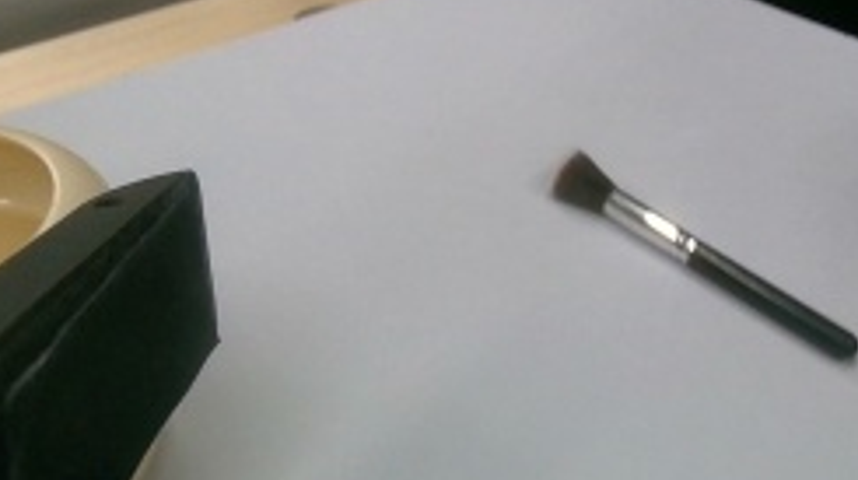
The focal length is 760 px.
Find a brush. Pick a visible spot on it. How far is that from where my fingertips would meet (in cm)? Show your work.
Where the fingertips would meet: pixel (559, 197), depth ≈ 11.4 cm
Brush: pixel (583, 190), depth ≈ 35.4 cm
Forward = object depth − fingertip depth = 35.4 − 11.4 = 24.0 cm
Right of the fingertips ≈ 3.1 cm
Down from the fingertips ≈ 1.3 cm
Total distance = √(forward² + right² + down²) = √(24.0² + 3.1² + 1.3²) = 24.2 cm
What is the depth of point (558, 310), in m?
0.305
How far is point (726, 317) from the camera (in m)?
0.310
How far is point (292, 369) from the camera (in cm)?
27.0
